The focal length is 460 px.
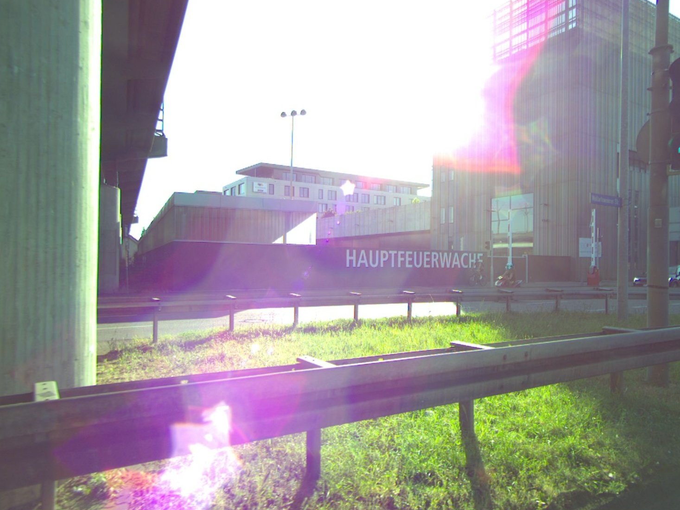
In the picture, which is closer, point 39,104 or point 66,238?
point 39,104

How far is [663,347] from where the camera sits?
14.4ft

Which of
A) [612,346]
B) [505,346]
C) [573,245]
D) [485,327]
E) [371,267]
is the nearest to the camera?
[612,346]

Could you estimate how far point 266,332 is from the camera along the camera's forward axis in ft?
26.2

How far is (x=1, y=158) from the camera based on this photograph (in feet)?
7.56

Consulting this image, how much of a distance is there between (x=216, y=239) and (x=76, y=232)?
2143 centimetres

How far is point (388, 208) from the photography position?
2473 inches

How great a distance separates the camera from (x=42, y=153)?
2486 millimetres

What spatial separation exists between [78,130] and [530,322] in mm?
8640

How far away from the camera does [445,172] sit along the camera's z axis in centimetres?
5388

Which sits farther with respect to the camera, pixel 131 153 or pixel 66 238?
pixel 131 153

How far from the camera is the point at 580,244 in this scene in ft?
137

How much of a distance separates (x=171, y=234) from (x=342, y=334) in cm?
1737

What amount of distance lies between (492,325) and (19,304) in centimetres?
803

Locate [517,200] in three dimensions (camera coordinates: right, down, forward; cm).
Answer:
(1952, -575, 5151)

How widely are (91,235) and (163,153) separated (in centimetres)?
2111

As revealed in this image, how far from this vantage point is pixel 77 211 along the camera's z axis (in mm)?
2733

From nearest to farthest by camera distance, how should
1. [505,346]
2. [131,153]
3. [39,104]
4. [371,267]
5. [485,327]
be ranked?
[39,104]
[505,346]
[485,327]
[131,153]
[371,267]

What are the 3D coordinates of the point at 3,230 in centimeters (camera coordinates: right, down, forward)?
(-177, -12, 231)

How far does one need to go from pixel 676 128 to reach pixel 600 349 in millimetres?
2859

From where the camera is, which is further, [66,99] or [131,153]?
[131,153]

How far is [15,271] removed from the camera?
236cm

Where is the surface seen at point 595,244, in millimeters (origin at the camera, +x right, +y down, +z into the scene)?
(19465, -775, 35990)
